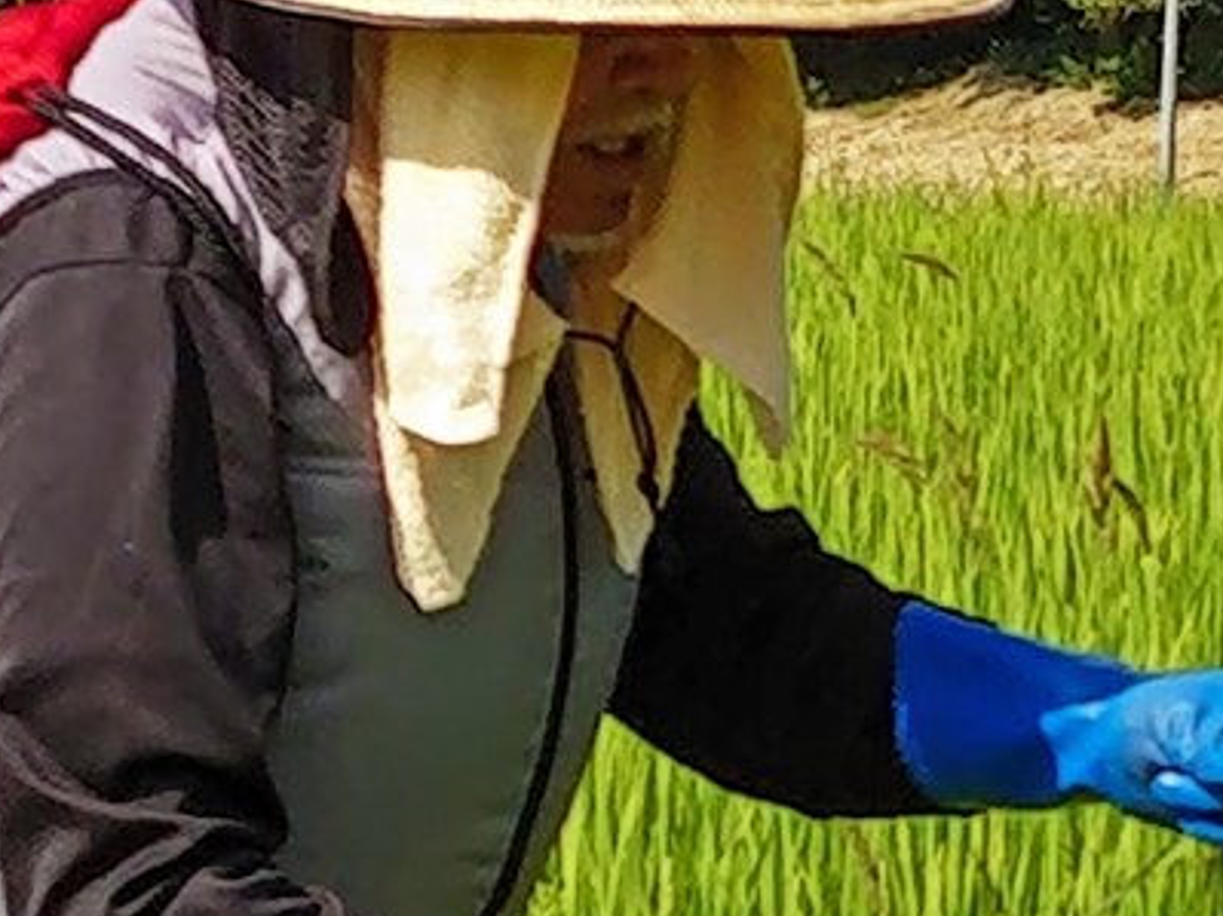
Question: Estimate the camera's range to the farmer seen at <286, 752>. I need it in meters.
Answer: 2.70

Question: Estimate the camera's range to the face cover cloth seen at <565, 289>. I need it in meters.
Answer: 2.76

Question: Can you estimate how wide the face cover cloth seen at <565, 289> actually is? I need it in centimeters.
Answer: 28

